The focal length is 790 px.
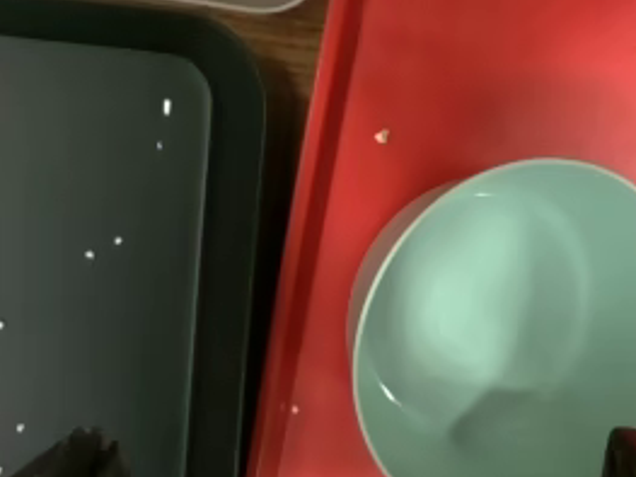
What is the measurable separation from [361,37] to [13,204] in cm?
11.9

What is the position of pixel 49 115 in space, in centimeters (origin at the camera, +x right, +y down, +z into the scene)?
(-7.9, -3.7, 23.6)

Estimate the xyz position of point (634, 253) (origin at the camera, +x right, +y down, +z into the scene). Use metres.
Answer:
(0.112, 0.005, 0.271)

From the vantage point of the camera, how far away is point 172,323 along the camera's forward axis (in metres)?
0.258

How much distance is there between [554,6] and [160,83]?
5.47 inches

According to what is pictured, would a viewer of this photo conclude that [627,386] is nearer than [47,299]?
No

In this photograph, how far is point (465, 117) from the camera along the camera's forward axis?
0.881 ft

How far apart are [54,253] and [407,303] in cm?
11.7

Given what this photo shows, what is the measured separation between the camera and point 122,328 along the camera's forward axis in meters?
0.254

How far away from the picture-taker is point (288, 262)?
256 mm

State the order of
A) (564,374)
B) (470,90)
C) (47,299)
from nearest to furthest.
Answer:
(47,299)
(470,90)
(564,374)

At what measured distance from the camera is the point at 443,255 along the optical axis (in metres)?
0.275

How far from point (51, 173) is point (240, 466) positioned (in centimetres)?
10.7

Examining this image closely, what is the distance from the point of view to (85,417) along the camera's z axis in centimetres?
25.7

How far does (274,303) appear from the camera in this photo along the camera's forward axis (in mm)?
260

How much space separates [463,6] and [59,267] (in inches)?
6.14

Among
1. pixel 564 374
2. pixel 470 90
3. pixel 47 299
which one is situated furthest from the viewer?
pixel 564 374

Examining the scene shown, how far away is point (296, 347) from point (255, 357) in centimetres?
1.4

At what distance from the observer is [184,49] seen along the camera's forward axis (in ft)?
0.776

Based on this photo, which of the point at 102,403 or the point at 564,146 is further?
the point at 564,146

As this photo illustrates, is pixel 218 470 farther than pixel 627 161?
No

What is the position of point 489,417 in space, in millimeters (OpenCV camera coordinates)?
(63, 65, 289)

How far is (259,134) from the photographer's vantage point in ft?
0.710
